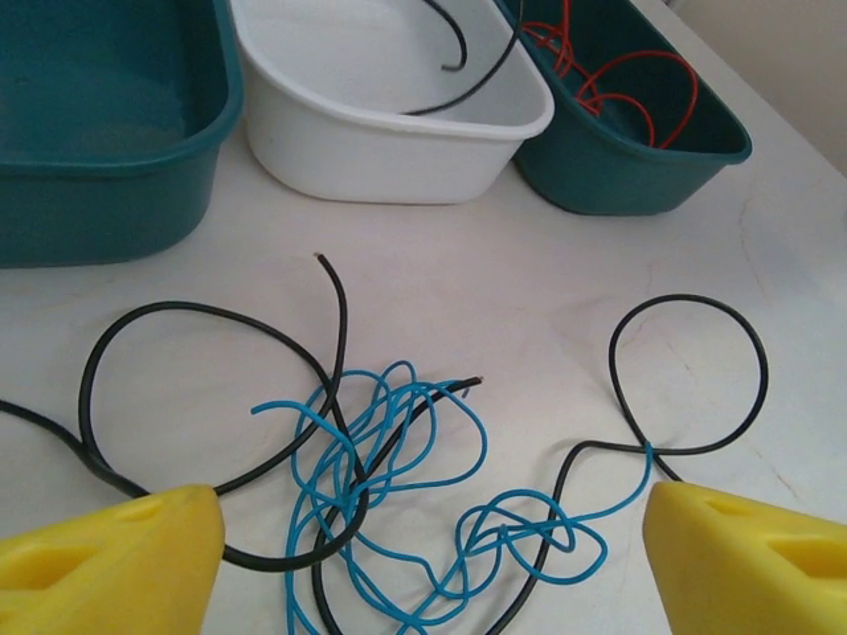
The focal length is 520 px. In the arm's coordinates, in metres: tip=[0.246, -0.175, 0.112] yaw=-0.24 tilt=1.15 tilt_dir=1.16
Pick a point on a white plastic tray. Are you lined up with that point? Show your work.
White plastic tray: at (336, 66)
Where the gripper would land if lowered straight down: (322, 602)
Error right in the image: about -0.032 m, after correcting for the viewing angle (in raw pixels, the point is right of the landing spot)
Error up in the image: about 0.303 m
Image right, in the arm's axes = (cos(yaw), sin(yaw)) = (cos(-0.24), sin(-0.24)) = (0.971, -0.238)
Image up, in the arm's axes = (-sin(yaw), cos(yaw)) = (0.238, 0.971)
Move = error right * image right + error up * image up = -0.032 * (0.971, -0.238) + 0.303 * (0.238, 0.971) = (0.041, 0.302) m
New position = tip + move = (0.246, -0.175) + (0.041, 0.302) = (0.287, 0.127) m
Distance to move = sqrt(0.041^2 + 0.302^2) = 0.305 m
Lined up (within 0.02 m)? 0.305 >= 0.02, so no
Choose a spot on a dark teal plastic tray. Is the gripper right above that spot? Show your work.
Dark teal plastic tray: at (122, 93)
Where the gripper would land if lowered straight down: (322, 602)
Error right in the image: about -0.130 m
Error up in the image: about 0.214 m
Image right, in the arm's axes = (cos(yaw), sin(yaw)) = (cos(-0.24), sin(-0.24)) = (0.971, -0.238)
Image up, in the arm's axes = (-sin(yaw), cos(yaw)) = (0.238, 0.971)
Move = error right * image right + error up * image up = -0.130 * (0.971, -0.238) + 0.214 * (0.238, 0.971) = (-0.075, 0.239) m
New position = tip + move = (0.246, -0.175) + (-0.075, 0.239) = (0.171, 0.064) m
Distance to move = sqrt((-0.075)^2 + 0.239^2) = 0.250 m
Lined up (within 0.02 m)? 0.250 >= 0.02, so no
